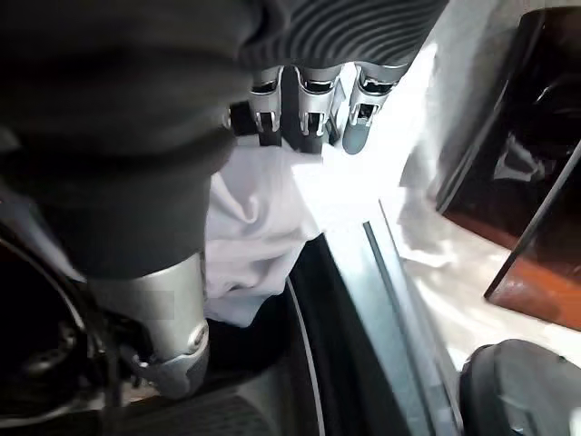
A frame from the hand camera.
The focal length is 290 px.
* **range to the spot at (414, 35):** 8 cm
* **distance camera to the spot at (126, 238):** 7 cm
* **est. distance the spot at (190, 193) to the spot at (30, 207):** 6 cm
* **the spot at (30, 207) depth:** 8 cm
